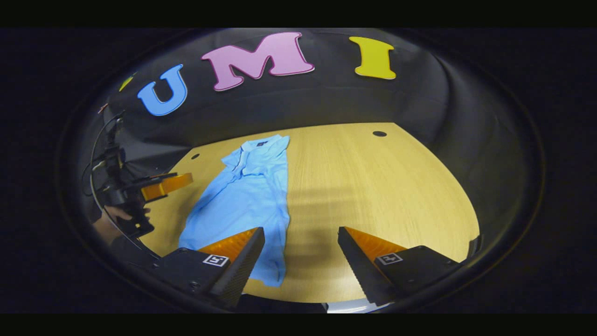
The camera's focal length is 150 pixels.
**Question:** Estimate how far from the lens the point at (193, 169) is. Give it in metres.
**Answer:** 0.537 m

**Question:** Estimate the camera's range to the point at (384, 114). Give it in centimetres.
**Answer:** 57.0 cm

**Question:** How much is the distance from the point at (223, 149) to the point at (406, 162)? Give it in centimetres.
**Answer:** 74.1 cm

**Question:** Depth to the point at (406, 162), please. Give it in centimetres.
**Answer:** 37.4 cm

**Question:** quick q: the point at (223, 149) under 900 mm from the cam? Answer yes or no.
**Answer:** yes

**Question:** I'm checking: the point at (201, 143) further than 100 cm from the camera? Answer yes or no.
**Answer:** no

